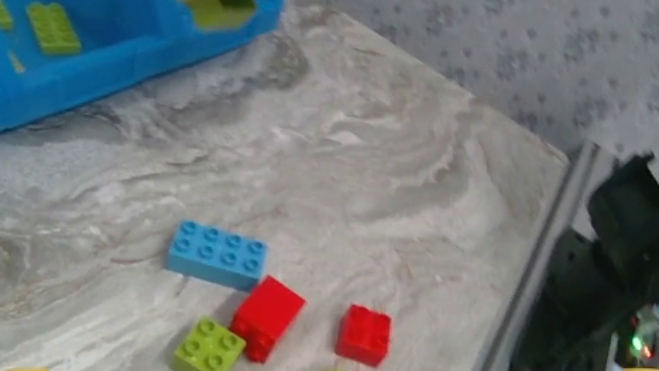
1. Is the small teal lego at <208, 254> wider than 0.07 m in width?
No
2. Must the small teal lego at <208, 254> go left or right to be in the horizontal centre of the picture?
Right
